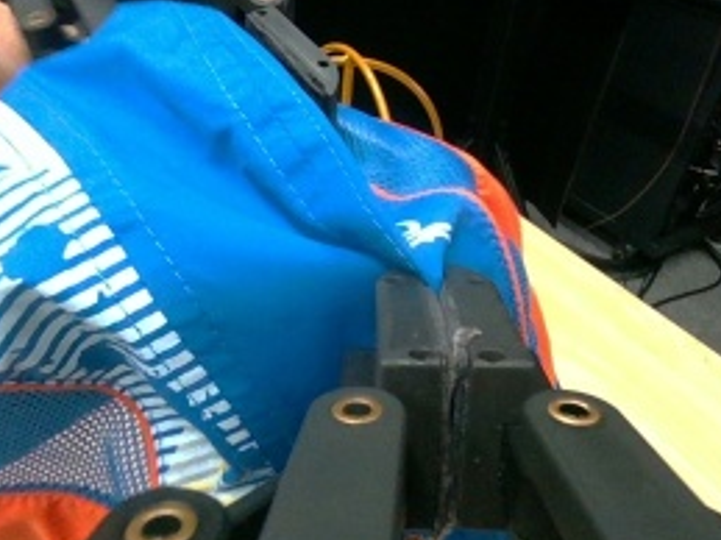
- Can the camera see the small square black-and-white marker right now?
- No
- Locate a blue cloth with one point.
- 201,235
- How far away from the viewer does the point at 246,288 sit in cm? Reply in plain English.
- Depth: 10.5 centimeters.
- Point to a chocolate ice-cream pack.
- I'd need a view that shows the chocolate ice-cream pack, and this one doesn't.
